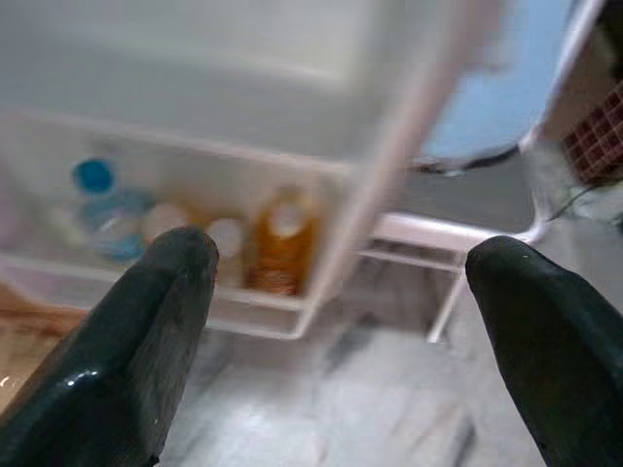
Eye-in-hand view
1. Tell which is farther away: point (434, 305) or point (547, 366).
point (434, 305)
2. Distance, point (112, 234) to point (547, 366) in meters? A rough figure will do.
0.39 m
3. Give me the depth of point (424, 303). Measure in meters. A rough figure will do.
0.88 m
4. I need to know: is point (459, 441) nearer the camera than point (524, 405) is? True or false?
false
5. Say the depth of point (112, 234). Measure in meters. A rough figure will do.
0.38 m
6. please estimate depth for point (171, 277)
Measure in meters. A rough figure will do.
0.07 m
